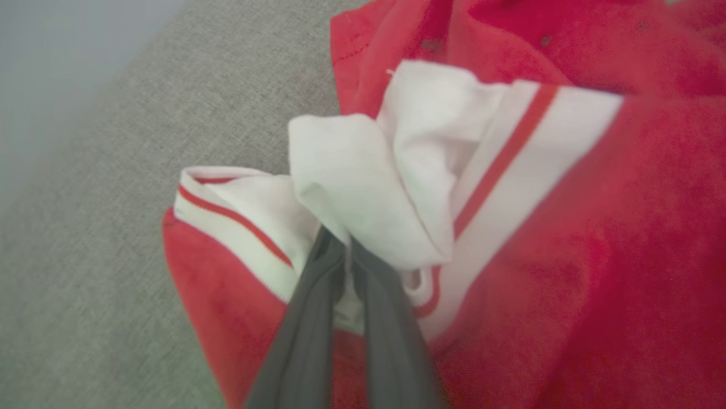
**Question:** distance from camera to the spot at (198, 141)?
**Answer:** around 0.112 metres

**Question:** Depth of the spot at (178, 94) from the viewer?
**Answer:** around 0.119 metres

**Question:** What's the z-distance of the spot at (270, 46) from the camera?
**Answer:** around 0.122 metres

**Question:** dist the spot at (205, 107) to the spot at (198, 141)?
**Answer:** around 0.016 metres

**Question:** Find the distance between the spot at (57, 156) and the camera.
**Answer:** around 0.128 metres

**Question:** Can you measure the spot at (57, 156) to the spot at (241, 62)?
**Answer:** around 0.104 metres

